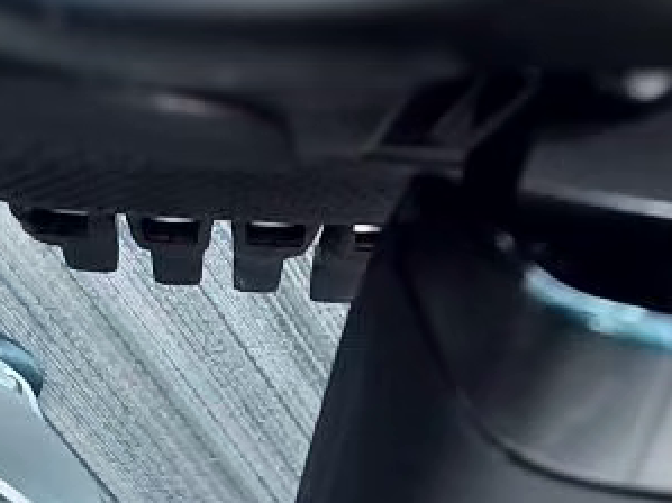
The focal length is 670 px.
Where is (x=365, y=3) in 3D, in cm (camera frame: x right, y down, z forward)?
(0.1, -1.5, 4.7)

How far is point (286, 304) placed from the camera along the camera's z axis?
0.616 metres

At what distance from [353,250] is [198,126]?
0.062 metres

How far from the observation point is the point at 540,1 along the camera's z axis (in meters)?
0.048

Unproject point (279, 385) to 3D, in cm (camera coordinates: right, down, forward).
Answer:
(-5.1, 12.3, 61.0)

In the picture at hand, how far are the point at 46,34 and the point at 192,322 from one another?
1.786 ft

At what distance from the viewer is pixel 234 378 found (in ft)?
1.938

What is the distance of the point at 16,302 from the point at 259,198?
19.87 inches

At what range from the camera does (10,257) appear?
51.1cm

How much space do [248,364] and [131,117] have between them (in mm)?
558

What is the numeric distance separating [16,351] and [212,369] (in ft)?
0.551

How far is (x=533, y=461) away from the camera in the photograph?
4.9 centimetres

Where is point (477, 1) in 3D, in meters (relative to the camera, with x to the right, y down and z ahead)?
(0.008, -0.015, 0.048)

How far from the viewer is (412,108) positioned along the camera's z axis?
0.179 feet

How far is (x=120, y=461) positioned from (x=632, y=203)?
1.827 feet

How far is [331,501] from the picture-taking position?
0.201 ft

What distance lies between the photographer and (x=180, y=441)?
565 millimetres

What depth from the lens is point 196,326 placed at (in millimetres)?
577
